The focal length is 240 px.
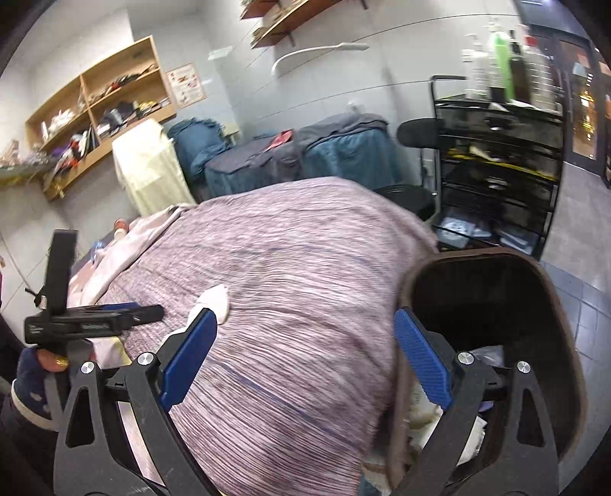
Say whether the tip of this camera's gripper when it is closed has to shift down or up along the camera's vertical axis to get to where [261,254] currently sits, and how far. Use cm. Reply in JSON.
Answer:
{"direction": "up", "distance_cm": 2.6}

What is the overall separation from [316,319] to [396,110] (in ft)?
3.926

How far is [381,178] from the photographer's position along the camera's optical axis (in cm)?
102.1

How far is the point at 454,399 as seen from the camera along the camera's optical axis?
5.0 centimetres

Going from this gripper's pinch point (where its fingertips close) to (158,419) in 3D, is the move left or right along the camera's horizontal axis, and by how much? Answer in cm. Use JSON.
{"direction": "left", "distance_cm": 4.2}

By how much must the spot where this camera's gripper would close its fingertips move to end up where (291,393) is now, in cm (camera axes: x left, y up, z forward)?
(1.2, -6.6, 1.3)

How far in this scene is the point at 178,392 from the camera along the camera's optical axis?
0.213ft

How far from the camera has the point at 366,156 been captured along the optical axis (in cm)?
93.4

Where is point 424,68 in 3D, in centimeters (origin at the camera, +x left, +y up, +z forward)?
(-52.3, 79.4, 72.3)

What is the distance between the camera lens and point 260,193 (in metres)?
0.477

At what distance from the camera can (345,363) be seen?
0.545 feet

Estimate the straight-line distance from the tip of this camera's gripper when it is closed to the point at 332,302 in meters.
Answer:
0.075

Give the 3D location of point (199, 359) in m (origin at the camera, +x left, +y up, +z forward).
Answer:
(0.047, -0.049, 0.087)

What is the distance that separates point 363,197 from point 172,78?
10.294 ft

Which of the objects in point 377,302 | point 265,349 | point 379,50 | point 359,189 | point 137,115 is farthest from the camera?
point 137,115

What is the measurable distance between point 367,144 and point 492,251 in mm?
815

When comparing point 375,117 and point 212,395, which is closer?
point 212,395

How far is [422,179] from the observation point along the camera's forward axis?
40.68 inches

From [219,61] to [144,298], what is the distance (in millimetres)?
3107

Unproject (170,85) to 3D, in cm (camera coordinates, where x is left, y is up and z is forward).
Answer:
(167.7, 199.7, 202.5)

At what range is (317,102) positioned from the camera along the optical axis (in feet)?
4.631

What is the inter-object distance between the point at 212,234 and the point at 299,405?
14.37 inches

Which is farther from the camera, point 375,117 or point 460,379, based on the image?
point 375,117

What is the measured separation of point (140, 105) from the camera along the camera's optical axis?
4.396 ft

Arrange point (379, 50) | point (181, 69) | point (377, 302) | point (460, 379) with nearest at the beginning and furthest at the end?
point (460, 379) → point (377, 302) → point (379, 50) → point (181, 69)

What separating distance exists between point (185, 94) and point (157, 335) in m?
3.070

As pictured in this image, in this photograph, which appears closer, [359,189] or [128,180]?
[359,189]
